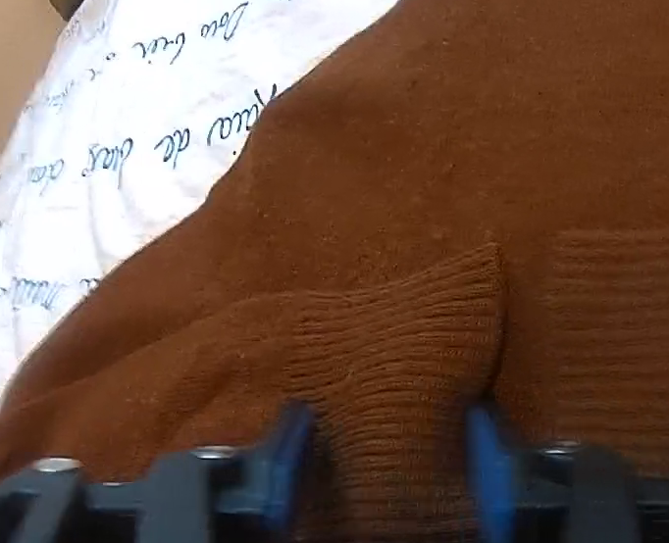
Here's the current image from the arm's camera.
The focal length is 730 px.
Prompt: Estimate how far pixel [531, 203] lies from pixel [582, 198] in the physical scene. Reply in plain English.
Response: The Euclidean distance from pixel [582, 198] to pixel [531, 203] measures 1.2cm.

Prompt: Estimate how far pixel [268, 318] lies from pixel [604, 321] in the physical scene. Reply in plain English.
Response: The Euclidean distance from pixel [604, 321] to pixel [268, 318] measures 9.1cm.

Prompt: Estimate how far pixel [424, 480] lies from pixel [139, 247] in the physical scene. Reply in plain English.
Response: The Euclidean distance from pixel [139, 247] to pixel [424, 480] measures 17.8cm.

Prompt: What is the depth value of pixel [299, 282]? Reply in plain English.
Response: The estimated depth of pixel [299, 282] from the camera is 19.9cm.

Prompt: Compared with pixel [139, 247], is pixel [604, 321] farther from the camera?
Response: No.

